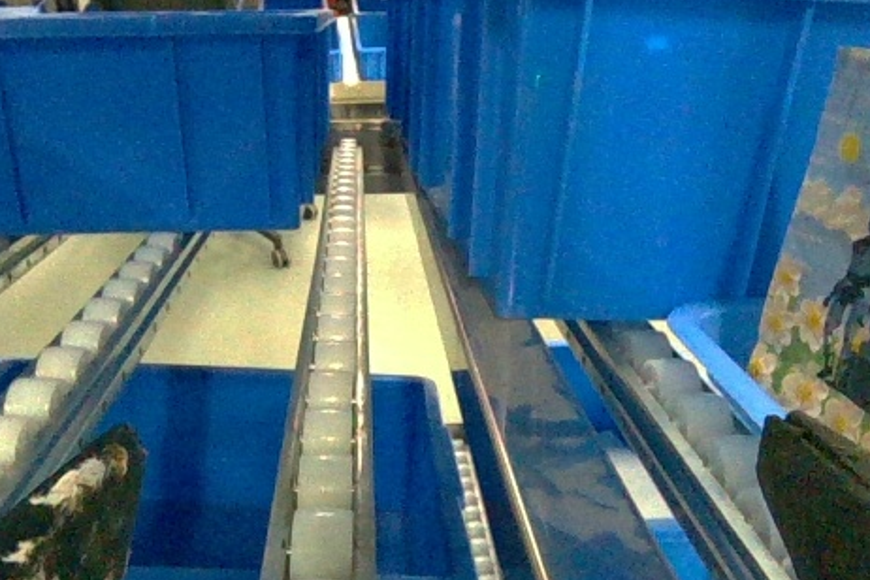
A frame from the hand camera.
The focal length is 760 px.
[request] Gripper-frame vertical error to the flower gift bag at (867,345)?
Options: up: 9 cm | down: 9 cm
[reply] down: 9 cm
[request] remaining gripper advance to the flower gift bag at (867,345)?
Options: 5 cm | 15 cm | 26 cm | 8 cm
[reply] 15 cm
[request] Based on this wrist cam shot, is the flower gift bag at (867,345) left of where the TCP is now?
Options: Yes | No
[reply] No
